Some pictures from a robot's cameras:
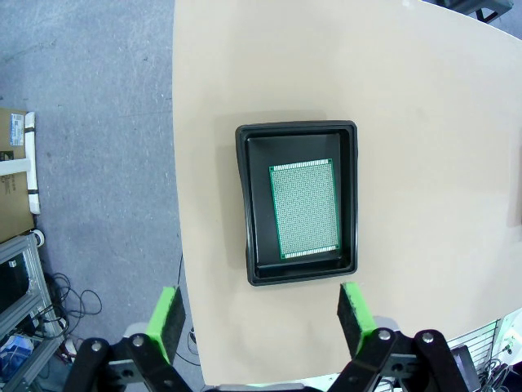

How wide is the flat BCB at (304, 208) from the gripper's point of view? 0.078 metres
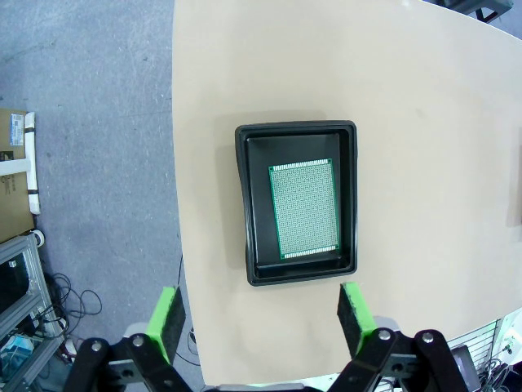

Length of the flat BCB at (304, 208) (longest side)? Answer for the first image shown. 0.117 metres
